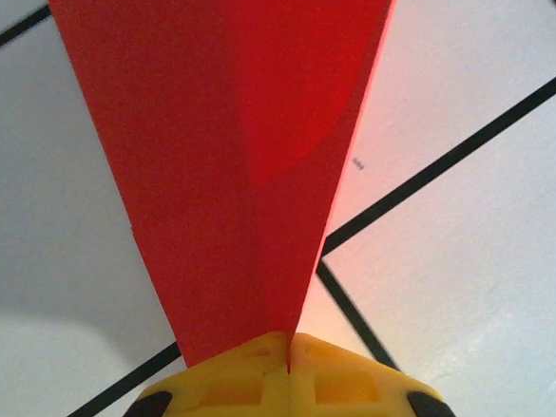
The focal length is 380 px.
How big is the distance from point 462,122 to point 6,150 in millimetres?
127

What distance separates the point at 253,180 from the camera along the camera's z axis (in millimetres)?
97

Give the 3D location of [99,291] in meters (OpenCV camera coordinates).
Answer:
(-0.048, 0.022, 0.101)

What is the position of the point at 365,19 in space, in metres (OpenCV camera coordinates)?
(0.024, -0.052, 0.103)

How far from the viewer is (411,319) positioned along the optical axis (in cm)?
9.9

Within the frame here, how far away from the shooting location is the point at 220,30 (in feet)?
0.325

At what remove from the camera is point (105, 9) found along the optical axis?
10.3 cm

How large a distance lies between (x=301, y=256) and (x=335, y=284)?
14mm

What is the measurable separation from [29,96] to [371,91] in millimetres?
96

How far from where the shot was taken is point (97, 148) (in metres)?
0.104

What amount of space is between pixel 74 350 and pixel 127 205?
41mm

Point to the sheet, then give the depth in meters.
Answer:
[233,156], 0.098 meters

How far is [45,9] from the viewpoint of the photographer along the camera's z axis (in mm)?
108

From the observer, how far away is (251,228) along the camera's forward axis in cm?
9.7

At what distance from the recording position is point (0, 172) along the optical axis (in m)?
0.104
